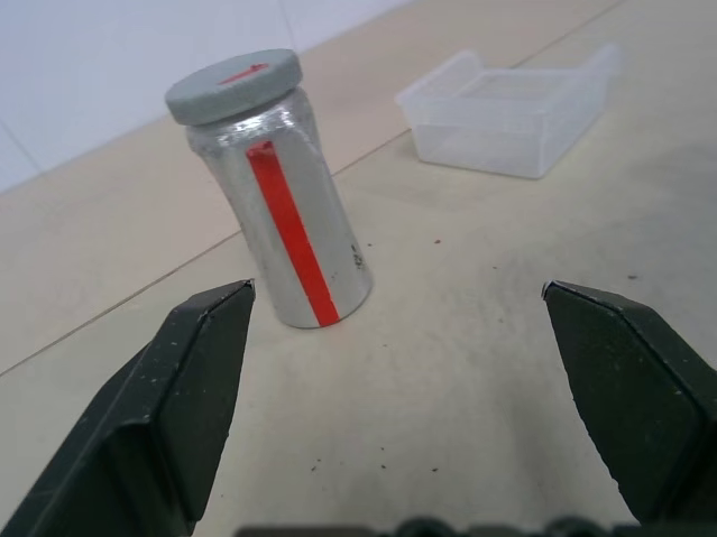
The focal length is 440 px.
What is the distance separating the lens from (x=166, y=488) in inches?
2.53

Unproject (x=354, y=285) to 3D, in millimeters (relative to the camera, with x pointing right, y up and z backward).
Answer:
(-2, -8, -200)

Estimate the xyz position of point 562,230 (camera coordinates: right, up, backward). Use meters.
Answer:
(0.097, 0.018, -0.209)

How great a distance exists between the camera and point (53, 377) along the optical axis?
8.69 inches

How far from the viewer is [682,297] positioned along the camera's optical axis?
0.161m

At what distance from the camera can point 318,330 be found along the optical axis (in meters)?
0.200

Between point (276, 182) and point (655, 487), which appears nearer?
point (655, 487)

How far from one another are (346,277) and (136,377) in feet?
0.443

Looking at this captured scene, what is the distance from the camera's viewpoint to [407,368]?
0.172 meters

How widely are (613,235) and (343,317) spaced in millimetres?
126

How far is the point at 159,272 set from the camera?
27.2 cm

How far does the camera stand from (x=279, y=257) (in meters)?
0.183

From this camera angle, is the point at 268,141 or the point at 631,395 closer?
the point at 631,395

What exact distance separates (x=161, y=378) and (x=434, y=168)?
25.1cm

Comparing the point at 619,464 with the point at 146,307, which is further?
the point at 146,307

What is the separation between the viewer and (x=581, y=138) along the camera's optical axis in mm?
271

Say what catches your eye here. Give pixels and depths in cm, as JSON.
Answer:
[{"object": "jar", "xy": [287, 214], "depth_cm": 17.4}]
